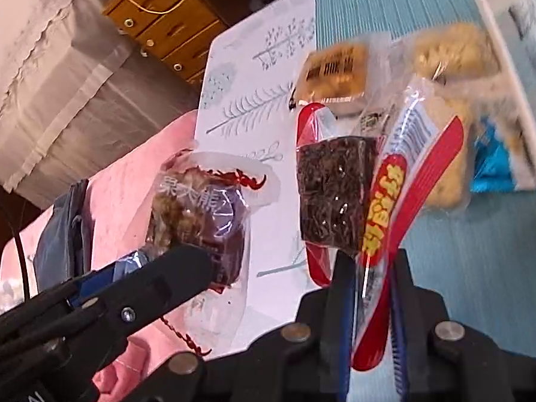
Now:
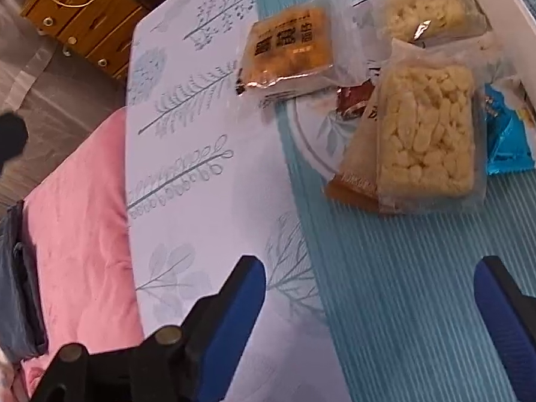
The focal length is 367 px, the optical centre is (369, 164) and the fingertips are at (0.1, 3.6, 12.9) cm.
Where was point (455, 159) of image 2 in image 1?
[447, 177]
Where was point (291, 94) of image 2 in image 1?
[333, 114]
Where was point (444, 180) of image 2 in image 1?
[435, 193]
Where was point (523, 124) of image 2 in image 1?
[508, 153]
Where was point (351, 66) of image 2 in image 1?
[380, 95]
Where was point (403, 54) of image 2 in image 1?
[420, 89]
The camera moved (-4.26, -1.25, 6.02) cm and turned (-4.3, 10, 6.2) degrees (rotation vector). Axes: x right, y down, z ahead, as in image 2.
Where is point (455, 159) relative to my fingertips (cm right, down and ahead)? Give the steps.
Same point in image 1: (447, 177)
Lens distortion: small
Without the rotation = (447, 177) rotated by (4.3, -10, -6.2) degrees = (381, 145)
Parallax in x = 381 - 455 = -74 px
Pixels from centre = 381 - 369 = 12 px
Depth = (focal length × move right - pixels from centre × move ahead) / parallax = (367 × (-4.26) - 12 × 6.02) / (-74) = (-1563.42 - 72.24) / (-74) = -1635.66 / (-74) = 22.1 cm
Right of the camera = (x - centre x) × depth / focal length = (455 - 369) × 22.1 / 367 = 5.2 cm
Down from the camera = (y - centre y) × depth / focal length = (159 - 164) × 22.1 / 367 = -0.3 cm
From the fingertips = (right, down, depth) - fingertips = (5.2, -0.3, 22.1) - (0.1, 3.6, 12.9) = (5.1, -3.9, 9.2) cm
Between the fingers? no
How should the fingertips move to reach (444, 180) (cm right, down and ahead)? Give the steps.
Same point in image 1: (435, 193)
Lens distortion: small
Without the rotation = (435, 193) rotated by (4.3, -10, -6.2) degrees = (371, 161)
Parallax in x = 371 - 444 = -73 px
Pixels from centre = 371 - 369 = 2 px
Depth = (focal length × move right - pixels from centre × move ahead) / parallax = (367 × (-4.26) - 2 × 6.02) / (-73) = (-1563.42 - 12.04) / (-73) = -1575.46 / (-73) = 21.6 cm
Right of the camera = (x - centre x) × depth / focal length = (444 - 369) × 21.6 / 367 = 4.4 cm
Down from the camera = (y - centre y) × depth / focal length = (180 - 164) × 21.6 / 367 = 0.9 cm
From the fingertips = (right, down, depth) - fingertips = (4.4, 0.9, 21.6) - (0.1, 3.6, 12.9) = (4.3, -2.7, 8.7) cm
Between the fingers? no
